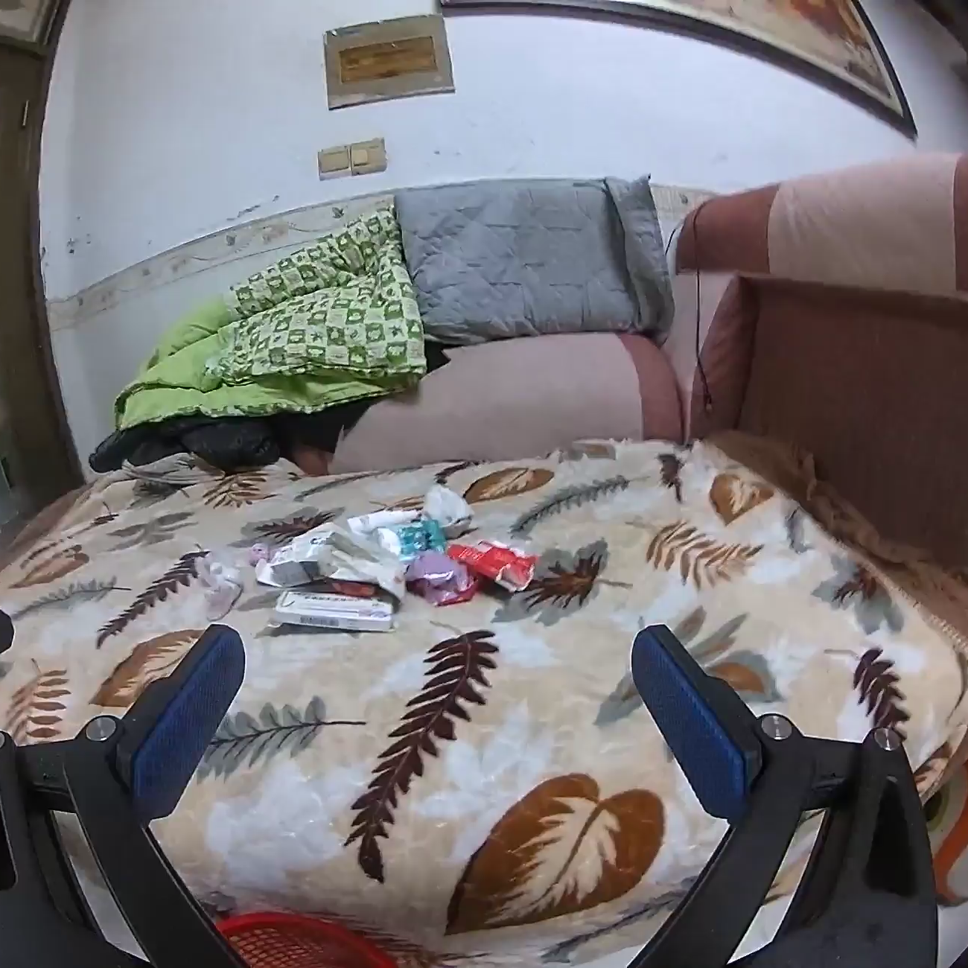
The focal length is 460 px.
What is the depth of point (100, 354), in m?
1.09
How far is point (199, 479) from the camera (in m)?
0.79
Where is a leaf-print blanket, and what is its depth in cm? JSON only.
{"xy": [461, 784], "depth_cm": 25.9}
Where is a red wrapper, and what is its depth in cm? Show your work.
Pixel: (498, 563)
Edges: (447, 548), (533, 576)
Apparent span = sqrt((533 - 447)^2 + (576 - 548)^2) = 90 px
Actual span: about 9.3 cm
Distance = focal length * actual span / apparent span = 460 * 9.3 / 90 = 47.5 cm
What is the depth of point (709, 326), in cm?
75.9
